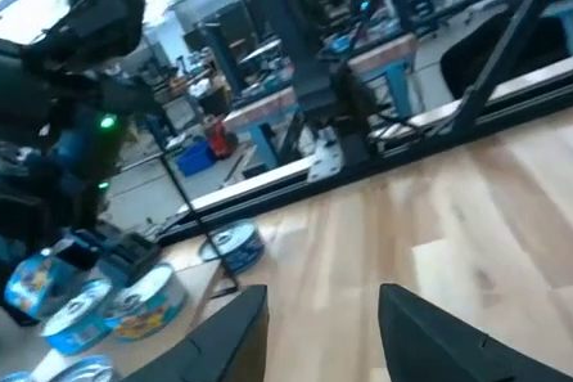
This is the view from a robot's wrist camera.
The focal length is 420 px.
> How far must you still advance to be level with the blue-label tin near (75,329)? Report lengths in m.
0.262m.
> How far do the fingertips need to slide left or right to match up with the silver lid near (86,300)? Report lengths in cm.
Left 22.9cm.
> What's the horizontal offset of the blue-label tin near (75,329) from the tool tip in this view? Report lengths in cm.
Left 22.8cm.
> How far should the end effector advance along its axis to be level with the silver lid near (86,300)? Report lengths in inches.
11.6in.
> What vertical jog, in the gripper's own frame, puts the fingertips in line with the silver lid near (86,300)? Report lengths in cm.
Down 16.3cm.
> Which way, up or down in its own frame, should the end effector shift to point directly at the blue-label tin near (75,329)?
Down.
